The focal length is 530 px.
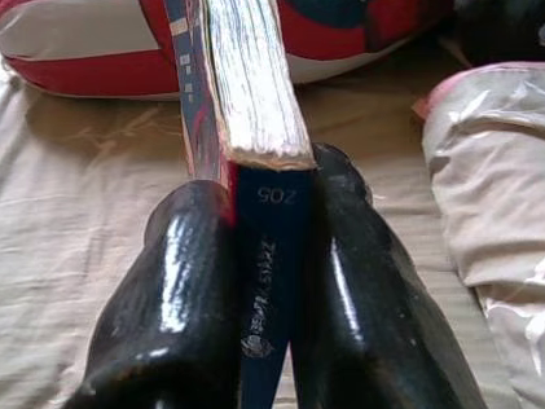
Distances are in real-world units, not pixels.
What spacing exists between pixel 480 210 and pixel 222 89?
17.47 inches

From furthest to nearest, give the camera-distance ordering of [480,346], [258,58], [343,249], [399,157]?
1. [399,157]
2. [480,346]
3. [258,58]
4. [343,249]

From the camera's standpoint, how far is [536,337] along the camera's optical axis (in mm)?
386

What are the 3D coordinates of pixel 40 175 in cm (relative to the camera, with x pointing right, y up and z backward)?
(-28.6, 3.6, -62.1)

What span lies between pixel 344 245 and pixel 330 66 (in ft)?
2.03

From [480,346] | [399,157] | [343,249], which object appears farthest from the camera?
[399,157]

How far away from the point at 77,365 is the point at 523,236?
1.284 feet

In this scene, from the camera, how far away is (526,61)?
1.961ft

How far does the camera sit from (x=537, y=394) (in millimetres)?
372

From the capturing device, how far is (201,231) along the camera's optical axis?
0.216ft

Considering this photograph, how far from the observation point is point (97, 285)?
50.2 cm

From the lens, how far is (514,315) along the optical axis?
412 mm

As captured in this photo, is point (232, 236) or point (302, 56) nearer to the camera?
point (232, 236)

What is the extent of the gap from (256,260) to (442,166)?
1.684 feet

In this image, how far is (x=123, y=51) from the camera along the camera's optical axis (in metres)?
0.63

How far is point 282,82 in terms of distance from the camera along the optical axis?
86 millimetres

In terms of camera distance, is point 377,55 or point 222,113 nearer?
point 222,113

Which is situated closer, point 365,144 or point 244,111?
point 244,111

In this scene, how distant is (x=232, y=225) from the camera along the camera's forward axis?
7.2 cm

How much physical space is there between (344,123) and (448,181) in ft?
0.57

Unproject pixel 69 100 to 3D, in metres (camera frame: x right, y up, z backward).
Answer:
(-0.291, 0.149, -0.728)

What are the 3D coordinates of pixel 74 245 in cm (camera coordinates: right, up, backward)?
(-21.4, -4.4, -54.2)

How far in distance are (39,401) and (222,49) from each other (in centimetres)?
42.1
